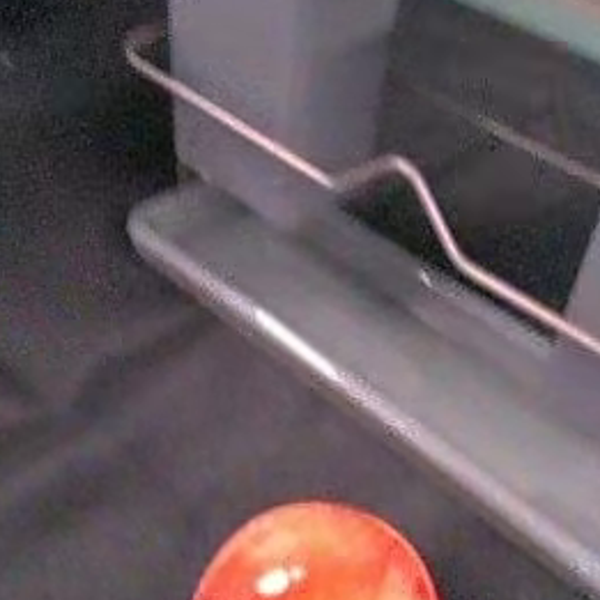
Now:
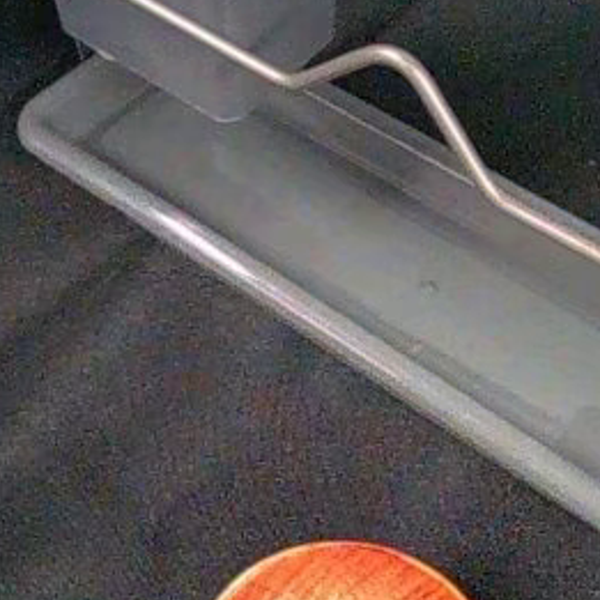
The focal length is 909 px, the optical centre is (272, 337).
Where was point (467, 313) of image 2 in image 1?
[447, 390]
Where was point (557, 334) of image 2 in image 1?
[513, 412]
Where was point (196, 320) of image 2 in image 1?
[241, 374]
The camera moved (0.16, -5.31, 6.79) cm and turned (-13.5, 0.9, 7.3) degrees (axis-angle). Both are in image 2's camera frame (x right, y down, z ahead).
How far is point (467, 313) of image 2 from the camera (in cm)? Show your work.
Same point in image 1: (447, 390)
Lens distortion: small
With the camera's turn undone = (447, 390) rotated by (13.5, -0.9, -7.3) degrees = (427, 152)
Shift in y = 152 - 313 = -161 px
Pixels from centre = 152 - 337 = -185 px
Depth = (focal length * move down - pixels from centre * move ahead) / shift = (909 * (-5.31) - (-185) * 6.79) / (-161) = (-4826.79 - (-1256.15)) / (-161) = -3570.64 / (-161) = 22.2 cm
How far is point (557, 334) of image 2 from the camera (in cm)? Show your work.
Same point in image 1: (513, 412)
Lens distortion: small
With the camera's turn undone = (513, 412) rotated by (13.5, -0.9, -7.3) degrees = (494, 166)
Shift in y = 166 - 334 = -168 px
Pixels from centre = 166 - 337 = -171 px
Depth = (focal length * move down - pixels from centre * move ahead) / shift = (909 * (-5.31) - (-171) * 6.79) / (-168) = (-4826.79 - (-1161.09)) / (-168) = -3665.7 / (-168) = 21.8 cm
